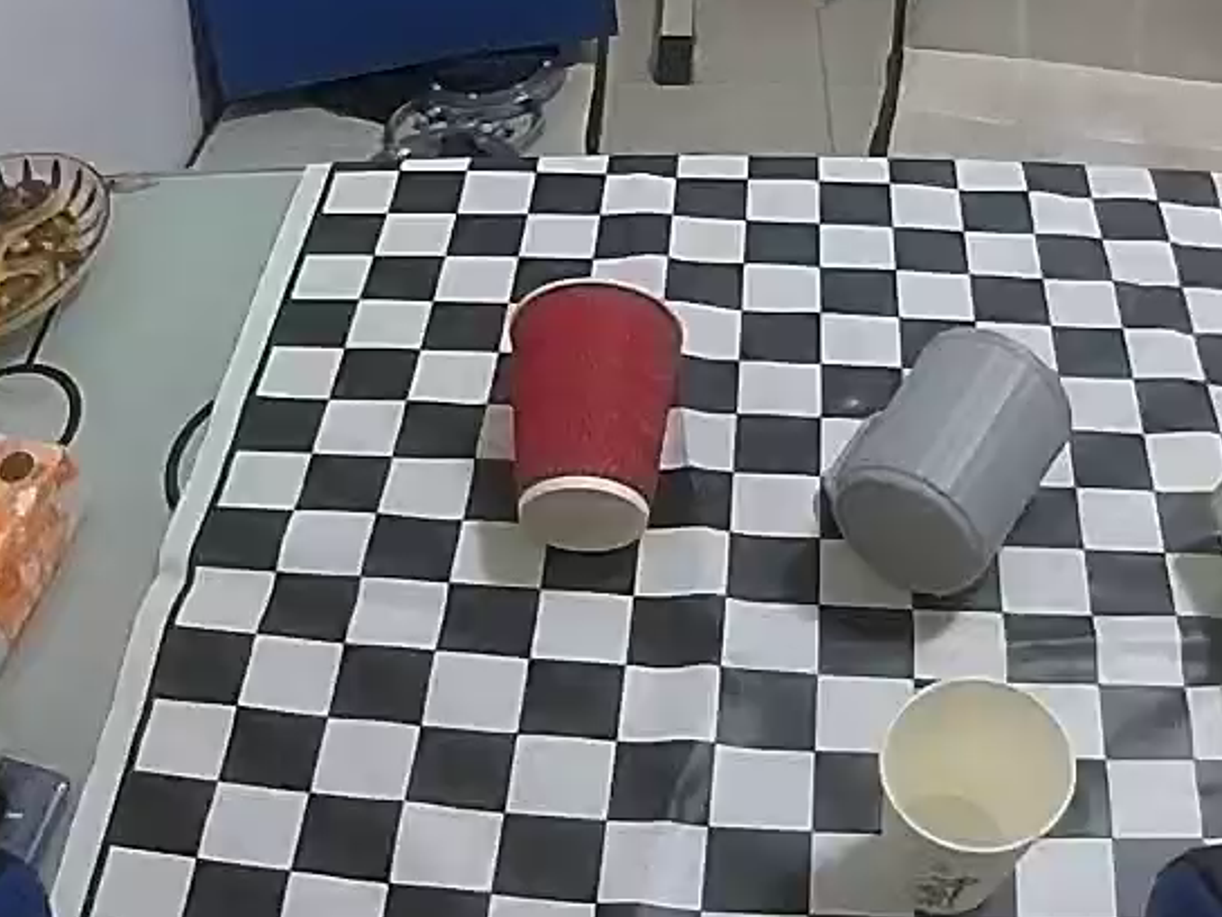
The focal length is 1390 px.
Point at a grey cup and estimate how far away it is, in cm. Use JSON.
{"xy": [949, 461], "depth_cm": 60.2}
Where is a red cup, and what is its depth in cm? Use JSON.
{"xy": [589, 416], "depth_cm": 64.7}
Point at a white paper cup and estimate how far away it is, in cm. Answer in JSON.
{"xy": [971, 799], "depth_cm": 49.2}
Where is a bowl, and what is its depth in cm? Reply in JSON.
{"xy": [1, 248], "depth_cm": 84.7}
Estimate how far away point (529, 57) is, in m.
1.483
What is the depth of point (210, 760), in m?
0.614
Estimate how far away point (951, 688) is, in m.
0.515
